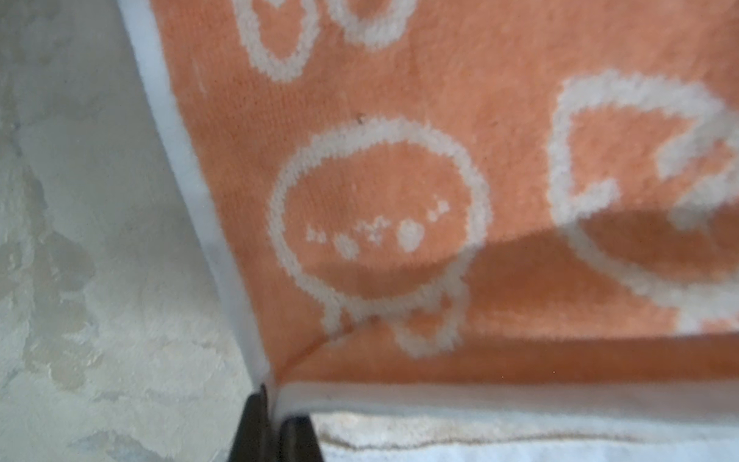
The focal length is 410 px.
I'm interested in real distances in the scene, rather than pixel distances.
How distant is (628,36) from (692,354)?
0.221 ft

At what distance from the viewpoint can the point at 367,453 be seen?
0.420 ft

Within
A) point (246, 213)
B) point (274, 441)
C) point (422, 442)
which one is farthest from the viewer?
point (422, 442)

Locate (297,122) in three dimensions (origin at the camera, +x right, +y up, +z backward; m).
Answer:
(-0.017, 0.024, -0.094)

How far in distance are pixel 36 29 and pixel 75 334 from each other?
8.9cm

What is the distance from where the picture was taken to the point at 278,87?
9.0 cm

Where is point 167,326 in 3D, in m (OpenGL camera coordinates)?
(-0.062, -0.028, -0.120)

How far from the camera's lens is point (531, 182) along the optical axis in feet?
0.32

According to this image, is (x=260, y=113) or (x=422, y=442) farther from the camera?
(x=422, y=442)

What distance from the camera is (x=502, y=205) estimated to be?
0.10 m

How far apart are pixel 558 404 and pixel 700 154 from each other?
2.37 inches

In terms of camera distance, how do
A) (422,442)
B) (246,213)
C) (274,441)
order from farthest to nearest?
(422,442) → (246,213) → (274,441)

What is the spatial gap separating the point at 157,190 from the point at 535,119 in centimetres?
9.2

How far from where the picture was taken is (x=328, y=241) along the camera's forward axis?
0.347 ft

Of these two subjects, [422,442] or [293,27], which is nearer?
[293,27]

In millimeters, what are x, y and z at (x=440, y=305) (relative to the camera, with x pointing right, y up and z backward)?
(16, -17, -111)

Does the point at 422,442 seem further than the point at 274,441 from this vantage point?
Yes

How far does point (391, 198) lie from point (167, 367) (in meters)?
0.09

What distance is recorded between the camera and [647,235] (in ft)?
0.33

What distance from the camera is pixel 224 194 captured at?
0.10 m

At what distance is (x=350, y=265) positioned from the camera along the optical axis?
0.355ft

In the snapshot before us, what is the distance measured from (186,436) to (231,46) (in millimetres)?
120

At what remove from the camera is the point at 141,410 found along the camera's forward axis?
0.437ft
